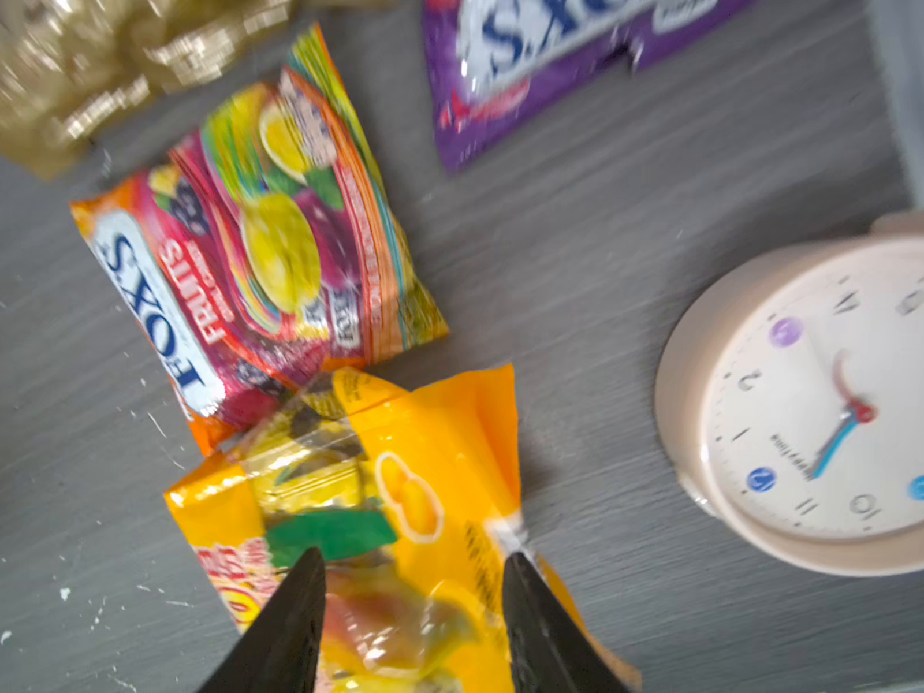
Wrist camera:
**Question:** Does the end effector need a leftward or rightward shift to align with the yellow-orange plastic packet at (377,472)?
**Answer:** left

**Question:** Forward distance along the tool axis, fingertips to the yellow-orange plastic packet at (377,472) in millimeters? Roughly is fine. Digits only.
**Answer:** 34

